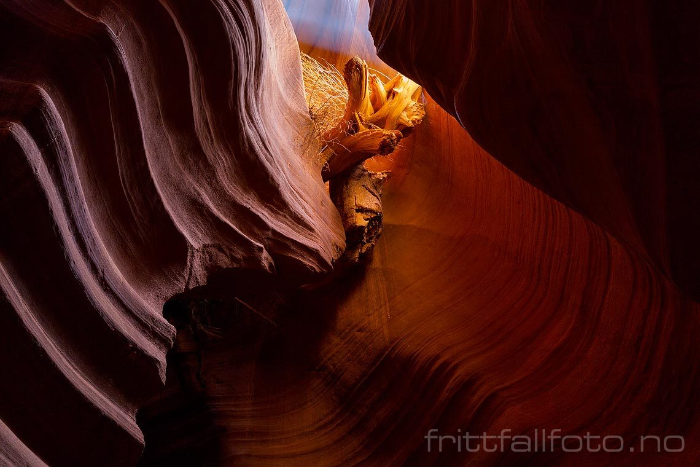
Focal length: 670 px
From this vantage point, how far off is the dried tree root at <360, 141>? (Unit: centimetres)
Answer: 370.4 centimetres.
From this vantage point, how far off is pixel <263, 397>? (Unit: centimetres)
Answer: 355.3 centimetres.
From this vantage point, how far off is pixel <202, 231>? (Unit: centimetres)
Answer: 271.8 centimetres.
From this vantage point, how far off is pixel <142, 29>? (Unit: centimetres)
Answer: 252.7 centimetres.
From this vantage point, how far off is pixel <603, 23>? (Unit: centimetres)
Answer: 214.2 centimetres.
